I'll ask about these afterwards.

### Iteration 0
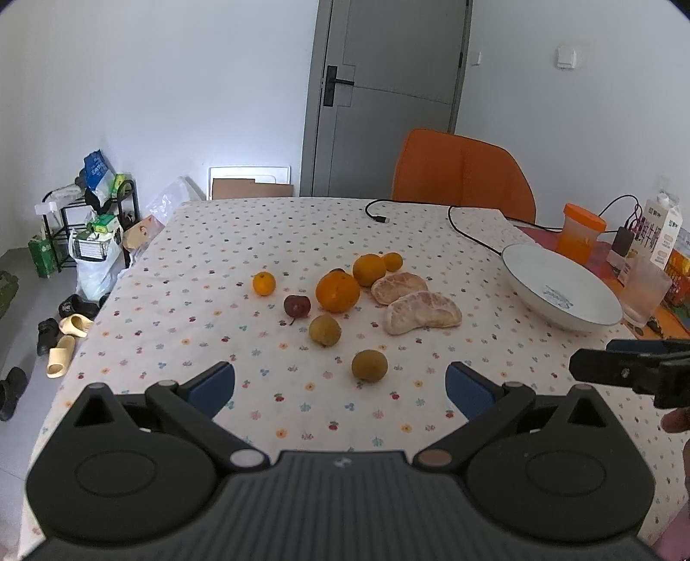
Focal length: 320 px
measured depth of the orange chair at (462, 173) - 864 mm

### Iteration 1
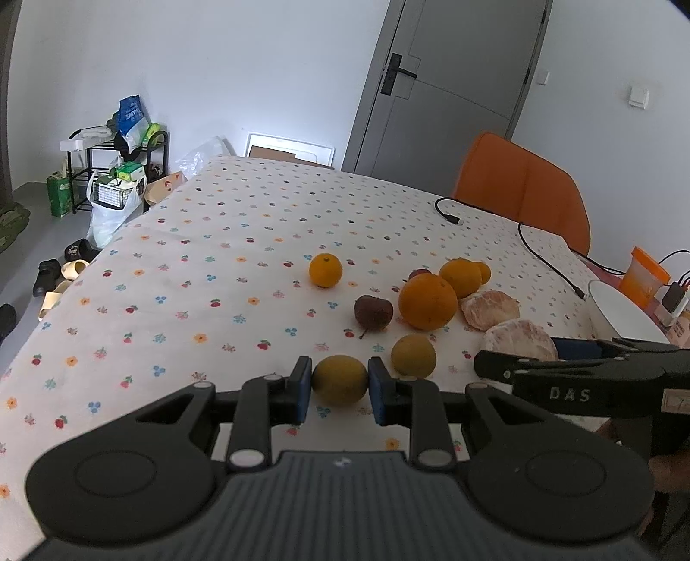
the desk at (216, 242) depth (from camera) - 255 mm
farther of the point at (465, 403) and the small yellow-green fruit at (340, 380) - The small yellow-green fruit at (340, 380)
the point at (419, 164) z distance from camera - 1641 mm

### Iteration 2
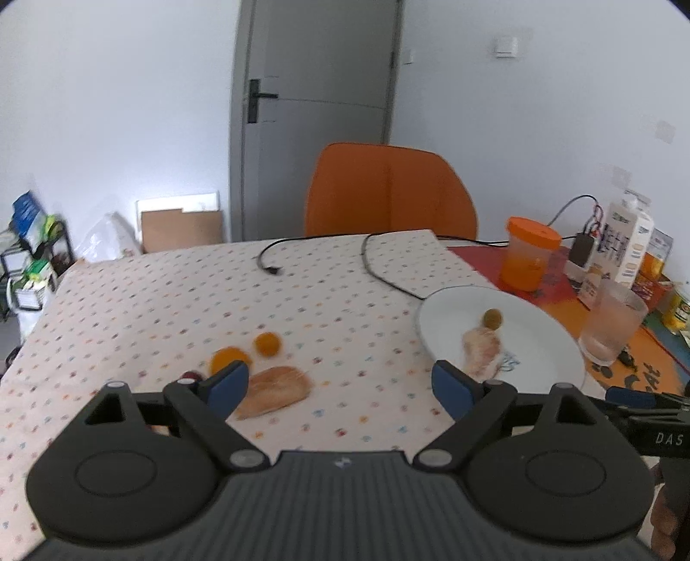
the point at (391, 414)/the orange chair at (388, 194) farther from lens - The orange chair at (388, 194)
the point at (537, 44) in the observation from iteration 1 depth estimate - 1174 mm
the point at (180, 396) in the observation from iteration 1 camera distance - 84 mm
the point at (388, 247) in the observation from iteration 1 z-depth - 324 mm
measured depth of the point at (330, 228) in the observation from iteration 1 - 324 mm
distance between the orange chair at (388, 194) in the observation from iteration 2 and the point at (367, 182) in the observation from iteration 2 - 76 mm
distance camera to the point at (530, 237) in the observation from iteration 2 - 449 mm
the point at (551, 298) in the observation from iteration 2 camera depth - 491 mm
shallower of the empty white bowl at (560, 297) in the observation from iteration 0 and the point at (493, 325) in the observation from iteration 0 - The point at (493, 325) in the observation from iteration 0
